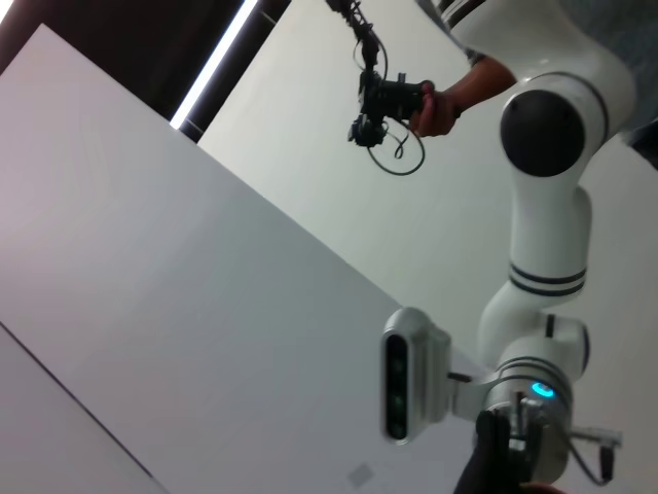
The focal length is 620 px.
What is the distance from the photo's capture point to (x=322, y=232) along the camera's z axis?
9.265 ft

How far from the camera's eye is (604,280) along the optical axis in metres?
2.448

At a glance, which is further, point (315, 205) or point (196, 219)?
point (315, 205)

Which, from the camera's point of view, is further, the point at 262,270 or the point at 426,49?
the point at 426,49

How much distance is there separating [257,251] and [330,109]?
2135 millimetres

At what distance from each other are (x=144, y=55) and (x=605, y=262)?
110.51 inches

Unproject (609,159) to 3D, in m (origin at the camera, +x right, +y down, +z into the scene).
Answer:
(1.140, -0.363, 2.512)

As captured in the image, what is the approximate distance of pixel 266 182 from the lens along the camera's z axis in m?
2.991

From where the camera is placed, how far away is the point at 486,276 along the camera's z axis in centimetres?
254.9

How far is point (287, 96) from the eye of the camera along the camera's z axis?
9.942 feet

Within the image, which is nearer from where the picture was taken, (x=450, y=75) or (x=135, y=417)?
(x=135, y=417)

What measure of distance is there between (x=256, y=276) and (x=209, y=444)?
0.777 feet

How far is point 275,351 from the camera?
858 millimetres

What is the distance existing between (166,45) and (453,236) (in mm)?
2305

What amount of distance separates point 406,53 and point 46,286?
2230 millimetres

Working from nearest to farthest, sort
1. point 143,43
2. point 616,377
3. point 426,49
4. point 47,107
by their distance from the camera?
1. point 47,107
2. point 616,377
3. point 426,49
4. point 143,43

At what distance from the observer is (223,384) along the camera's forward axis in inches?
34.14

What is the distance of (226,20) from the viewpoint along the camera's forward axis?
4.250 m

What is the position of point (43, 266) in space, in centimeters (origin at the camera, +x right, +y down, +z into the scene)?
(-42.3, 2.4, 96.2)

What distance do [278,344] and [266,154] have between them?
88.50 inches

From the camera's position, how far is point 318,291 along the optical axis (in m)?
0.858

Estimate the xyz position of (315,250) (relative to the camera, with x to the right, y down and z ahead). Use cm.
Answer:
(-1.0, 0.1, 86.9)

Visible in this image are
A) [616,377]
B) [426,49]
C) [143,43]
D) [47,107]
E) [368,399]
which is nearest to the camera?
[368,399]
